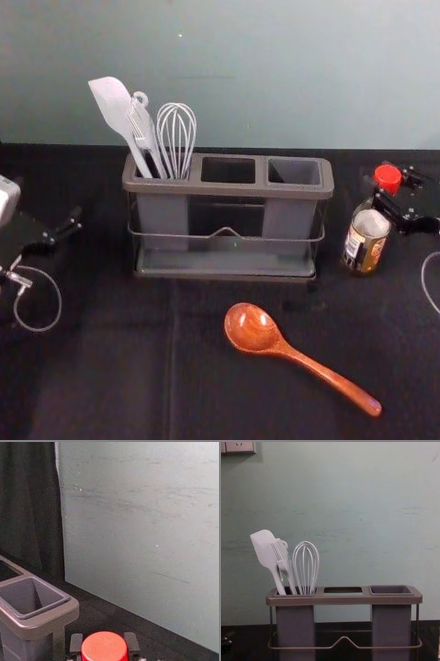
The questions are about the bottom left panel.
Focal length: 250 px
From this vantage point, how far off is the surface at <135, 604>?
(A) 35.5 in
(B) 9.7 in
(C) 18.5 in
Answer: A
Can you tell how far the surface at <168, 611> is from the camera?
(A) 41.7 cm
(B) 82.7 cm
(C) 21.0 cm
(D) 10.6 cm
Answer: B
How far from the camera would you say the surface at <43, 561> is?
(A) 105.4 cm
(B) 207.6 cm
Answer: A
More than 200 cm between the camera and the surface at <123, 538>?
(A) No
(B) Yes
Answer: A
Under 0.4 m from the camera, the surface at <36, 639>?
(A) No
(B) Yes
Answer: B
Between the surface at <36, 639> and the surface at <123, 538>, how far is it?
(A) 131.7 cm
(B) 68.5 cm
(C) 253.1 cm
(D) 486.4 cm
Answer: B
